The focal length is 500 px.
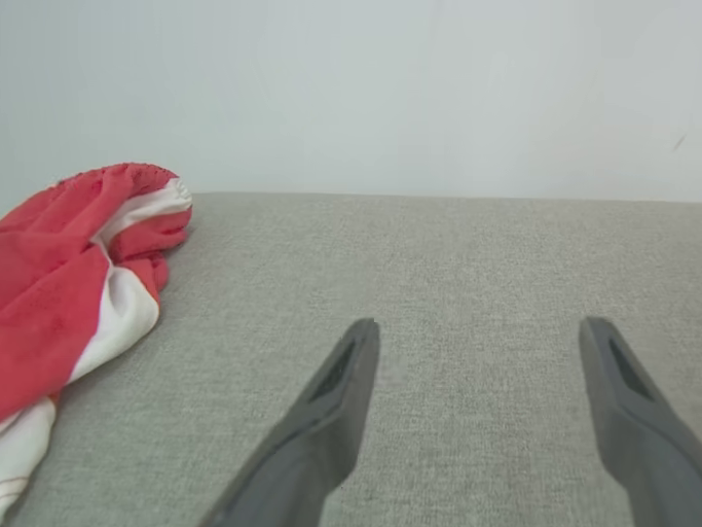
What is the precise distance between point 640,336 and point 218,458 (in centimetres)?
19.1

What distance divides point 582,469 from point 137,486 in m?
0.16

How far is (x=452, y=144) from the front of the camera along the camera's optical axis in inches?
21.43

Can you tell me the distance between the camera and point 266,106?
1.872 ft

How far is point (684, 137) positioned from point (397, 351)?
46.1 cm

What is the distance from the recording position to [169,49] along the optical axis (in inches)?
22.22

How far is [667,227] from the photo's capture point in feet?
1.02

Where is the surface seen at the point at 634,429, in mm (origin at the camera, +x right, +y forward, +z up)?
(43, 67, -26)

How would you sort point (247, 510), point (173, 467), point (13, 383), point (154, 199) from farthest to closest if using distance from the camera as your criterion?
point (154, 199)
point (13, 383)
point (173, 467)
point (247, 510)

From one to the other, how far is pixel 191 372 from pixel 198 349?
16 millimetres

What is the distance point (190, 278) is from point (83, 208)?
0.07 metres

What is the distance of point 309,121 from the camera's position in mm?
567

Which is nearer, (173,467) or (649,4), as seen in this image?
(173,467)

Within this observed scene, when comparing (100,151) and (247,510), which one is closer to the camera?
(247,510)

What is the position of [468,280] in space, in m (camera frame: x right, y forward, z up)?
(0.064, 0.271, -0.009)

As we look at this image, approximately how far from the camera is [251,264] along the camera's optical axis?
318 mm

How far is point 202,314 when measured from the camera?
0.905ft

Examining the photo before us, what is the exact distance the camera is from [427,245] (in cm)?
31.5

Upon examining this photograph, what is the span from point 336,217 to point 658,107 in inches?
14.58

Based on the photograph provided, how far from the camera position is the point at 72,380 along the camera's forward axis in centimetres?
22.9

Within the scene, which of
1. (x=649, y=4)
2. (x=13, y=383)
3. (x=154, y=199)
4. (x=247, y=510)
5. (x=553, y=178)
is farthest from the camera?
(x=553, y=178)

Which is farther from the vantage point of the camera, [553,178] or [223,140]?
[223,140]

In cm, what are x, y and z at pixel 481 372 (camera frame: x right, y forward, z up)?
(5.6, 20.8, -4.7)
